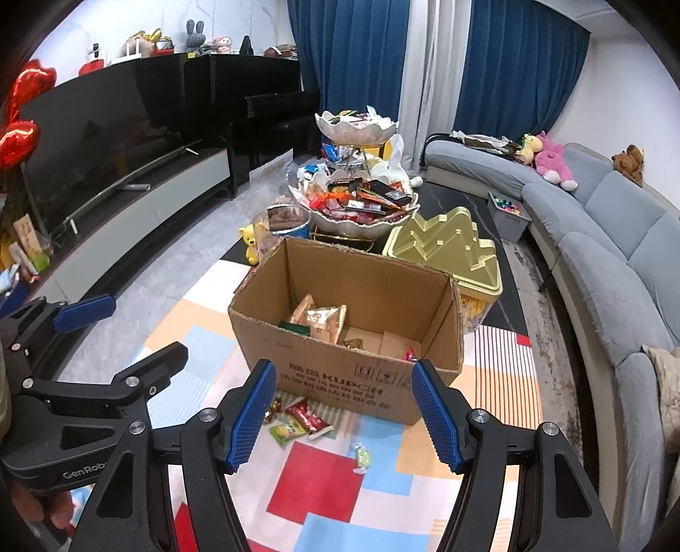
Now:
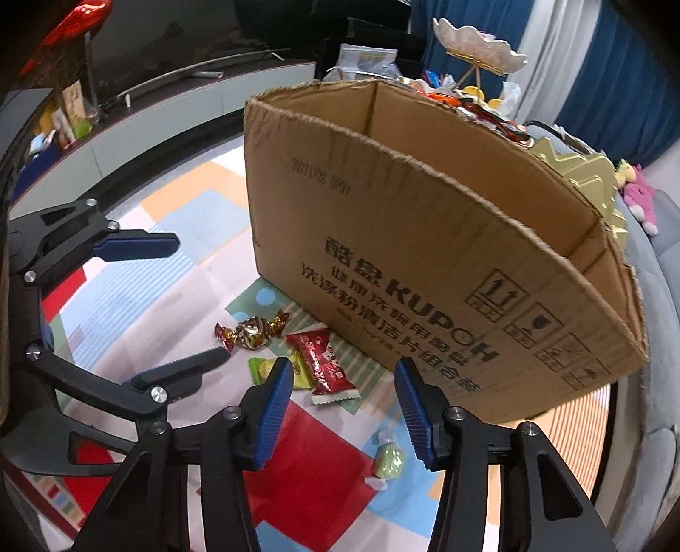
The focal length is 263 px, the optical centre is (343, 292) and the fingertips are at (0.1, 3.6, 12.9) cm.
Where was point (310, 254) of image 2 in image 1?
[283, 369]
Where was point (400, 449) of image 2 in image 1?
[365, 449]
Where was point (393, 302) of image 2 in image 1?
[328, 381]
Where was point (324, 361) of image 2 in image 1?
[308, 416]
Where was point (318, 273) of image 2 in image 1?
[290, 376]
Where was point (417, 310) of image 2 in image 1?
[339, 382]
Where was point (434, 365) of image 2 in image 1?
[362, 401]
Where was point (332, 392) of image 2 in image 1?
[318, 431]
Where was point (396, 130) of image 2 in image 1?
[305, 269]
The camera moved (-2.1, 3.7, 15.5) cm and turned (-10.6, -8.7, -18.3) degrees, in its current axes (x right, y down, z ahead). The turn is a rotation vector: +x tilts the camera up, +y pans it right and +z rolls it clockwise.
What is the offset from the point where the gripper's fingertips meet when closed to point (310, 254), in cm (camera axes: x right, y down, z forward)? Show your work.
In image 1: (283, 369)
Lens distortion: too large to triangulate
Depth ~ 14.8 cm
Right of the camera = (x - centre x) * depth / focal length = (310 - 343) * 14.8 / 263 = -1.9 cm
Down from the camera = (y - centre y) * depth / focal length = (254 - 292) * 14.8 / 263 = -2.1 cm
From the fingertips = (right, down, depth) - fingertips = (-1.9, -2.1, 14.8) - (0.1, 3.6, 12.9) = (-2.0, -5.7, 1.9) cm
Would closing now pinch that exact spot? no
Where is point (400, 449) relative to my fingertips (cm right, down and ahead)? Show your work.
In image 1: (365, 449)
Lens distortion: too large to triangulate
Depth ~ 15.4 cm
Right of the camera ~ 3.9 cm
Down from the camera ~ 10.8 cm
From the fingertips = (right, down, depth) - fingertips = (3.9, 10.8, 15.4) - (0.1, 3.6, 12.9) = (3.8, 7.2, 2.5) cm
Would closing now pinch that exact spot? no
